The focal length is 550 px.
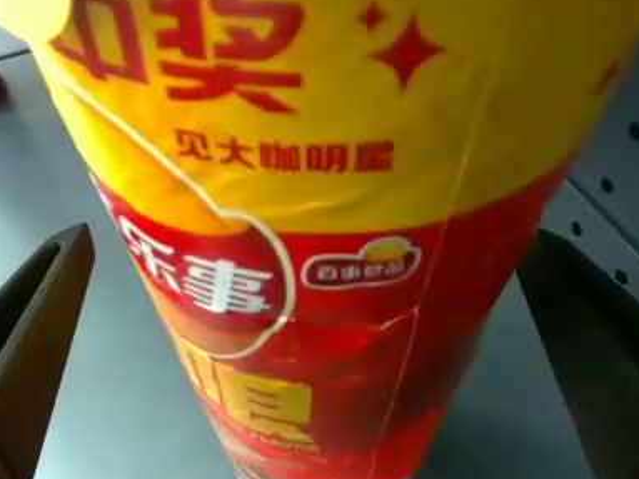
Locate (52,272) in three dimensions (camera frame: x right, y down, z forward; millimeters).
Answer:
(-52, 7, 102)

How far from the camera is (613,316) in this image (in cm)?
9.7

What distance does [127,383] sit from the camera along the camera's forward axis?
0.220m

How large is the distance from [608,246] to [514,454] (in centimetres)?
8.3

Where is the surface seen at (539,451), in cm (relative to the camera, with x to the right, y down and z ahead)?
(8.0, 7.8, 20.8)

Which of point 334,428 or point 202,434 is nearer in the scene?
point 334,428

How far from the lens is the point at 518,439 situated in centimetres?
21.0

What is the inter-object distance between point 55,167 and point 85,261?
0.208m

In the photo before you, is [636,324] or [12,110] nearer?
[636,324]

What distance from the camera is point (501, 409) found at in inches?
8.57

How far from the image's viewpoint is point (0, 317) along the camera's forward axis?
0.091 meters

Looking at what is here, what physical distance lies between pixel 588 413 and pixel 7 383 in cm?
9.8

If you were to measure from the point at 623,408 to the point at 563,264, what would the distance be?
0.095ft

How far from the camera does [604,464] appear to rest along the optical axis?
9.6cm

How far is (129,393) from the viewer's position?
0.218 m

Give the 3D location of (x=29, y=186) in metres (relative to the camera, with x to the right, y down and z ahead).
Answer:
(-0.160, -0.030, 0.289)

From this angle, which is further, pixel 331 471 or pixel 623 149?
pixel 623 149

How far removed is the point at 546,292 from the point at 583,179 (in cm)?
11.7

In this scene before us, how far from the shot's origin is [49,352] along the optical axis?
9.7 centimetres

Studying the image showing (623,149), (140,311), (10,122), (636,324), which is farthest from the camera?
(10,122)

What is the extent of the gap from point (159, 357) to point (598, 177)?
0.597ft

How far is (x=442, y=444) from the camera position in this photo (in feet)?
0.686

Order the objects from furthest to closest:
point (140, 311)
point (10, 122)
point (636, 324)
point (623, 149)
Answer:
point (10, 122) > point (140, 311) > point (623, 149) > point (636, 324)
